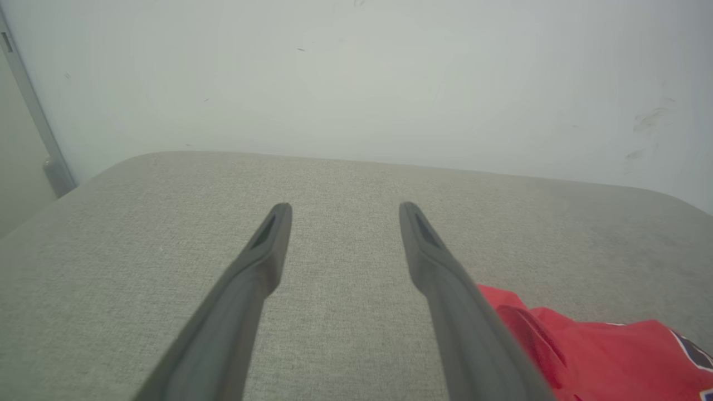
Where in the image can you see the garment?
(606,356)

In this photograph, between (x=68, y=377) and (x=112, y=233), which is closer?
(x=68, y=377)

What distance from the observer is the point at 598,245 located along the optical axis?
325mm

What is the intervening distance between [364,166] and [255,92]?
313 mm

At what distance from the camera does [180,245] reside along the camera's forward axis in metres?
0.268

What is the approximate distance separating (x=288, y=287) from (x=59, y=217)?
0.986ft

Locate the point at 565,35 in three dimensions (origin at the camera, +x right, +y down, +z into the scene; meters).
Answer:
(0.431, -0.318, 0.540)

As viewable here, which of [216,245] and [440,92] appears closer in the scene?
[216,245]

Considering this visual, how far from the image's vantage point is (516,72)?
0.575 metres

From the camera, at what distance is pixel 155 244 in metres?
0.267

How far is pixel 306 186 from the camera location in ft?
1.273

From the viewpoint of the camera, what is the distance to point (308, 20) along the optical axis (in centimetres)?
52.3

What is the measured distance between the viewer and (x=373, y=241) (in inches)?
11.64

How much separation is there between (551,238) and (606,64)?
513mm

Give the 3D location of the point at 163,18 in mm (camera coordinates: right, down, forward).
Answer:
(-378, -340, 521)

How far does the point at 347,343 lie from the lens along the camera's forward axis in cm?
20.3

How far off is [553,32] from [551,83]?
0.344 ft

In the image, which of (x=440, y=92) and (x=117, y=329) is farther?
(x=440, y=92)
